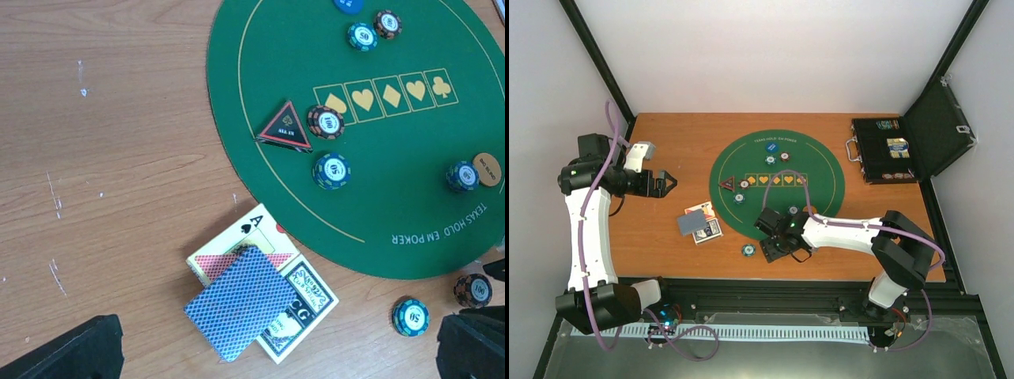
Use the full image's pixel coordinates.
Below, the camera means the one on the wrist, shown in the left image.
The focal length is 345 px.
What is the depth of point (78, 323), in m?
0.299
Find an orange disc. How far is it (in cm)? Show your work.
Pixel: (487, 168)
Edge pixels: (482, 153), (494, 186)
Size in pixels = √((494 − 482)² + (186 − 153)²) = 35 px
True size ≈ 4.9 cm
Distance from the camera = focal length × true size / size in pixels = 345 × 4.9 / 35 = 48.3 cm
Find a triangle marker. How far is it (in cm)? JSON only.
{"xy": [284, 125], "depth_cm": 38.8}
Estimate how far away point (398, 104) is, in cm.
45.8
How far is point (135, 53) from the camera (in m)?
0.365
